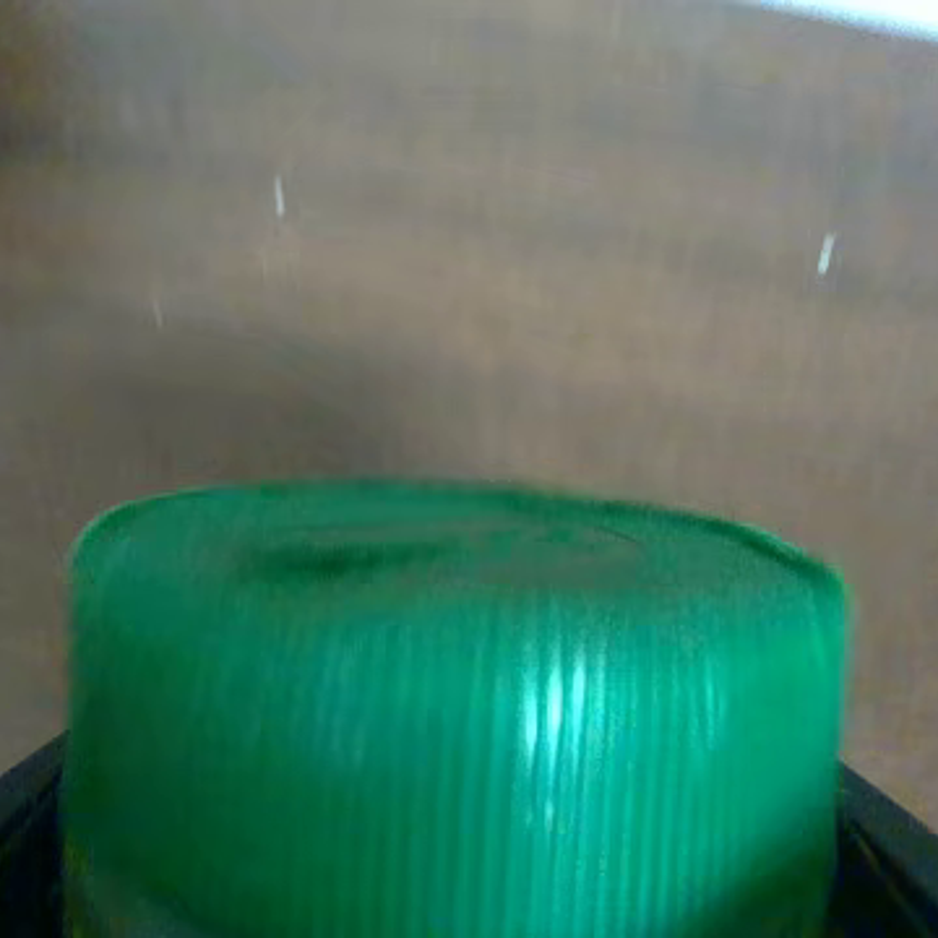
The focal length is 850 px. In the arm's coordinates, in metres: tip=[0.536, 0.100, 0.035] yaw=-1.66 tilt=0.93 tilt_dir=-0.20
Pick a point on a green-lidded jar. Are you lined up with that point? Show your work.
Green-lidded jar: at (459, 704)
Going straight down, the gripper lands at: (418, 776)
Offset right in the image: about -0.002 m
Offset up in the image: about -0.001 m
Image right, in the arm's axes = (cos(yaw), sin(yaw)) = (cos(-1.66), sin(-1.66)) = (-0.089, -0.996)
Image up, in the arm's axes = (-sin(yaw), cos(yaw)) = (0.996, -0.089)
Move = offset right * image right + offset up * image up = -0.002 * (-0.089, -0.996) + (-0.001) * (0.996, -0.089) = (-0.001, 0.002) m
Goal = tip + move = (0.536, 0.100) + (-0.001, 0.002) = (0.535, 0.102) m
Length of the move = sqrt((-0.001)^2 + 0.002^2) = 0.002 m
Lined up (within 0.02 m)? 0.002 < 0.02, so yes
